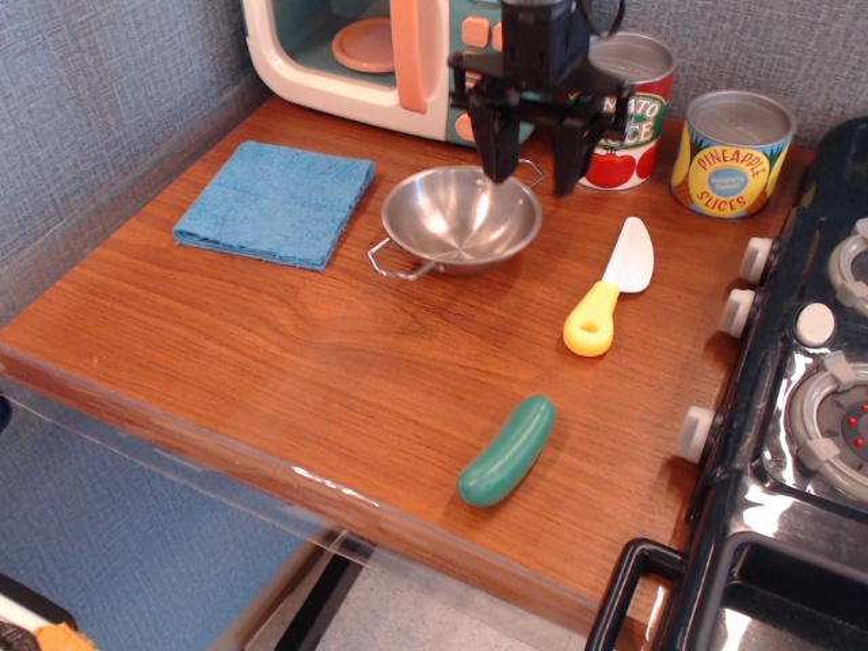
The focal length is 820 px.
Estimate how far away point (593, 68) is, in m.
0.421
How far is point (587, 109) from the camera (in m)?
0.415
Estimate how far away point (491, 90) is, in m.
0.439
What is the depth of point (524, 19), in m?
0.396
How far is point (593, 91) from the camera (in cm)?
40.4
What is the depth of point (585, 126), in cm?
41.4
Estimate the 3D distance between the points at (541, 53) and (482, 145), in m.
0.067
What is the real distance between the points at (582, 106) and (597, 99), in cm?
1.0
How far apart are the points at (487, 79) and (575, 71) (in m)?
0.050
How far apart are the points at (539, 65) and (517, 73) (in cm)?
1.4
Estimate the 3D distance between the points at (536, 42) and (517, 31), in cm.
1.1
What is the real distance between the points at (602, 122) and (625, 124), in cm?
1.1
